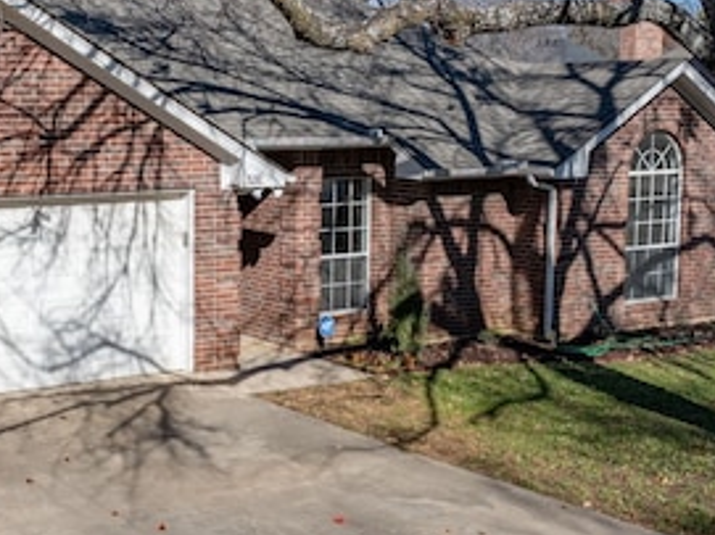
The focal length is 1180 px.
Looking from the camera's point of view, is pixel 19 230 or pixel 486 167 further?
pixel 486 167

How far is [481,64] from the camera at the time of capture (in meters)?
19.2

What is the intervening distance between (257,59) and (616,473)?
805 centimetres

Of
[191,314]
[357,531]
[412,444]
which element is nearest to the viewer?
[357,531]

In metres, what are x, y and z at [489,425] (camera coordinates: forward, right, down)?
(11.95, 1.26, 1.55)

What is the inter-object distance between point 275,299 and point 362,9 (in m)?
4.91

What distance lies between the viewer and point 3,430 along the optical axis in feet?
35.2

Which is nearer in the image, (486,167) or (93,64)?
(93,64)

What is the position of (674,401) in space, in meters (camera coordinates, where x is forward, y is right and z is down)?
(13.38, 3.33, 1.44)

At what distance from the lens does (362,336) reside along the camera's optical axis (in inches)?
615

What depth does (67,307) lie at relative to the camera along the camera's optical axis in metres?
12.3

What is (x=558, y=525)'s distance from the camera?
9.16 meters

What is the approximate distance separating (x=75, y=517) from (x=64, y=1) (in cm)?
899

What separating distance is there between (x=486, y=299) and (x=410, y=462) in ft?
20.2

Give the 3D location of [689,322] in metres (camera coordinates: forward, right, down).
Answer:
(18.59, 4.86, 0.82)

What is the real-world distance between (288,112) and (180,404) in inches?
171

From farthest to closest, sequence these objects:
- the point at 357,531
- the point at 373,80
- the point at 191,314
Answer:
the point at 373,80 → the point at 191,314 → the point at 357,531

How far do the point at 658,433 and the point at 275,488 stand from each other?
4201 millimetres

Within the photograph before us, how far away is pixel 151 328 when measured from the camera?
13022 mm

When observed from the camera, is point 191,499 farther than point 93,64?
No

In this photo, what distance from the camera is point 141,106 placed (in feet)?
40.6

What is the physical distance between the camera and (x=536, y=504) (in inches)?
379

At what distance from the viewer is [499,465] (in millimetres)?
10631
